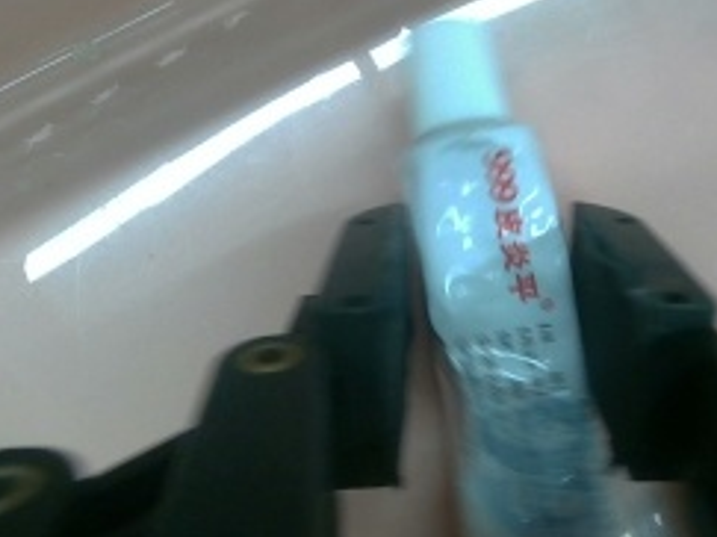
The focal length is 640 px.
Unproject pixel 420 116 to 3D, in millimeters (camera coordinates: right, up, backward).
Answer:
(10, 23, -98)

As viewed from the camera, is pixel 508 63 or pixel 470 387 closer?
pixel 470 387

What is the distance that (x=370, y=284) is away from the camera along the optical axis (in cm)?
8.3

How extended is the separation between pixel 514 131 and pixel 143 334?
70 mm

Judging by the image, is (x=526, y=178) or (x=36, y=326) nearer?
(x=526, y=178)

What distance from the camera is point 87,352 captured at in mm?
114

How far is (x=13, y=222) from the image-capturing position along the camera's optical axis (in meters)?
0.12

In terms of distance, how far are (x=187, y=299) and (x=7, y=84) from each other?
45mm

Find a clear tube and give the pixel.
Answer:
(500, 243)

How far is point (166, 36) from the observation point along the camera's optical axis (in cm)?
11.4

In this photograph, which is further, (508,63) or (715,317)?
(508,63)

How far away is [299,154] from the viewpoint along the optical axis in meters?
0.11

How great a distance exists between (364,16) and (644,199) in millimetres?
57

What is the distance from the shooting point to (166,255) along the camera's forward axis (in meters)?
0.11

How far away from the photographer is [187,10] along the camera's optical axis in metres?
0.11

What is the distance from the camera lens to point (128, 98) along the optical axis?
0.377 feet

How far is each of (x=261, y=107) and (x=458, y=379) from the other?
0.06 m

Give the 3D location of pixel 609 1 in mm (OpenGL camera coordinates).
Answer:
(43, 46, -108)
